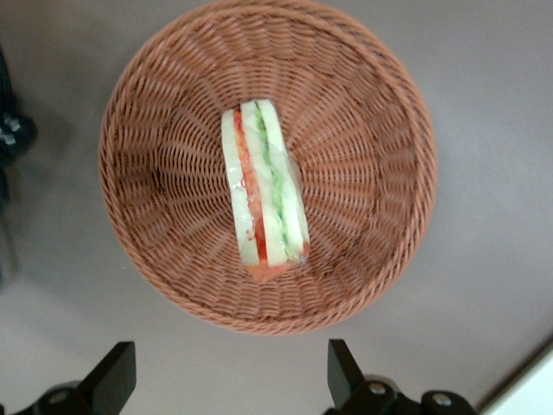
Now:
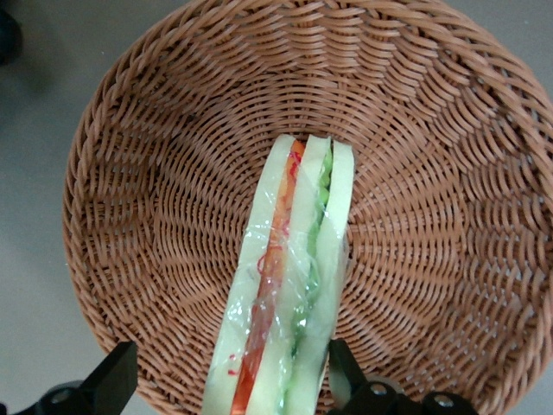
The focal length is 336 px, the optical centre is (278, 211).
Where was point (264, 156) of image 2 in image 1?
[220, 130]
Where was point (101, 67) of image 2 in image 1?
[93, 122]
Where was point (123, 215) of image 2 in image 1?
[147, 210]
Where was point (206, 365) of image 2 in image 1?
[243, 288]
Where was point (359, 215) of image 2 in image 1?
[296, 143]
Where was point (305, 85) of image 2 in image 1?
[226, 75]
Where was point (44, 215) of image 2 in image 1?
[94, 240]
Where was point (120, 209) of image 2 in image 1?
[144, 206]
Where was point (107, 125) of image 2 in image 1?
[116, 152]
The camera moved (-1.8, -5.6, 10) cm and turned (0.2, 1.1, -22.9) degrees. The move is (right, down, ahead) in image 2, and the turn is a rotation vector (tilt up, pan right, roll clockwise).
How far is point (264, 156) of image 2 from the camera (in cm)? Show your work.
Same point in image 1: (220, 130)
Lens distortion: small
Corrected for the turn = (220, 130) rotated by (-0.2, -1.1, 22.9) degrees = (250, 114)
Disparity in y = 114 − 156 = -42 px
Pixels from centre = 114 − 211 = -97 px
Depth = (focal length × move down − pixels from centre × move ahead) / disparity = (336 × (-5.6) − (-97) × 10) / (-42) = (-1881.6 − (-970)) / (-42) = -911.6 / (-42) = 21.7 cm
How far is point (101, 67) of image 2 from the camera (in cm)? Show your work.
Same point in image 1: (93, 122)
Lens distortion: small
Corrected for the turn = (93, 122) rotated by (-0.2, -1.1, 22.9) degrees = (135, 56)
Disparity in x = 135 − 101 = 34 px
Pixels from centre = 135 − 278 = -143 px
Depth = (focal length × move right − pixels from centre × move ahead) / disparity = (336 × (-1.8) − (-143) × 10) / 34 = (-604.8 − (-1430)) / 34 = 825.2 / 34 = 24.3 cm
